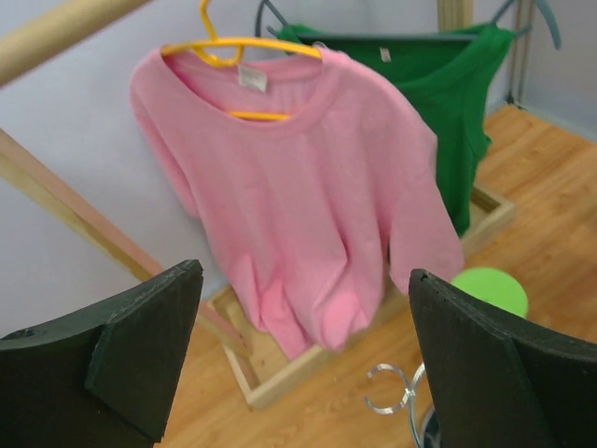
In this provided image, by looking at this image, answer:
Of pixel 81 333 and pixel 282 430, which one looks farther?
pixel 282 430

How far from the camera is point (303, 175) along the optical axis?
44.2 centimetres

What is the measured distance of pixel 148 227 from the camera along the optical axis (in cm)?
65.4

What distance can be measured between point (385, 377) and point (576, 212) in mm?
451

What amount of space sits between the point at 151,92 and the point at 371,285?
38.7 cm

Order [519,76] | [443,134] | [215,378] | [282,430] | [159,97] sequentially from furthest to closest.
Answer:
[519,76], [215,378], [282,430], [443,134], [159,97]

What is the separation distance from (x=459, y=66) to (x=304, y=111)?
0.618 ft

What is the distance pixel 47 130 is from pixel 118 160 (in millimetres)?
97

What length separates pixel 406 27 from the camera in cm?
65.0

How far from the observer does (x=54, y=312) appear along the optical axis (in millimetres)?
674

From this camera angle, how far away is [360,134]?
14.21 inches

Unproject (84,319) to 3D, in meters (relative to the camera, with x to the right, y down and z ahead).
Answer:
(-0.053, 0.022, 0.086)

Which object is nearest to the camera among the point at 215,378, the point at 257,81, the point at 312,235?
the point at 257,81

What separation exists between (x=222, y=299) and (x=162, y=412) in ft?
2.109

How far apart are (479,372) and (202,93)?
418 mm

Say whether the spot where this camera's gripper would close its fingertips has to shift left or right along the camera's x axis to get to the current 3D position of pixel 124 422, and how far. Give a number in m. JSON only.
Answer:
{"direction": "left", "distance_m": 0.044}

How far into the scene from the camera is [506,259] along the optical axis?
2.093 feet

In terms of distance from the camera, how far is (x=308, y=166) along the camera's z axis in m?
0.426

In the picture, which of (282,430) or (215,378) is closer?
(282,430)

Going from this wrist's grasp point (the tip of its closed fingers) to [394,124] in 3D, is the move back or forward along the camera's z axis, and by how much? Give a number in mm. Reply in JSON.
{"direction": "forward", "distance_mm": 191}

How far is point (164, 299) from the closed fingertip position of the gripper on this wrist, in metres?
0.056

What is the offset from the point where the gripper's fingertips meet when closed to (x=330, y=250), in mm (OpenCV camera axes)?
(40, 16, 390)

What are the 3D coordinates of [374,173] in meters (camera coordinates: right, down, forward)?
(0.077, -0.059, 0.401)

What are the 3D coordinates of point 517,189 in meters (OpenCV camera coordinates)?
(0.421, -0.076, 0.714)

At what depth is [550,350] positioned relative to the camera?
0.067m

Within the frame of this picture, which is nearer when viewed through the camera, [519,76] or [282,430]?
[282,430]

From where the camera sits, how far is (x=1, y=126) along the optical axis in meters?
0.470
